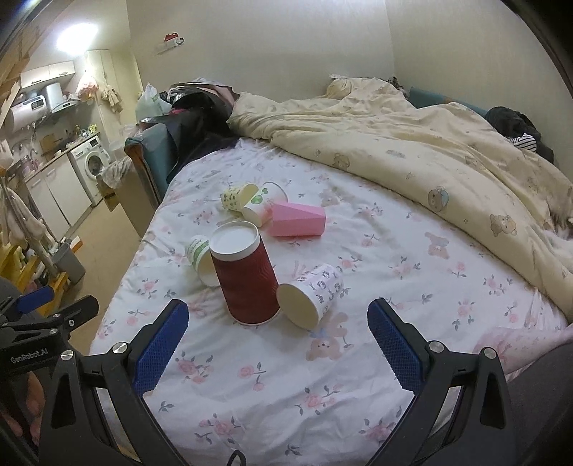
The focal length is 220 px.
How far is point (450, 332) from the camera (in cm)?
20.8
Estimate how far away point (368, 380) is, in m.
0.20
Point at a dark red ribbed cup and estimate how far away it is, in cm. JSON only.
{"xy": [245, 272], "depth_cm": 24.2}
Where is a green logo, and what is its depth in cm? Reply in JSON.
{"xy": [257, 199], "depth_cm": 43.0}
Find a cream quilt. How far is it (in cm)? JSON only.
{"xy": [412, 143], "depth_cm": 53.2}
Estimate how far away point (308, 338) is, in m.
0.26
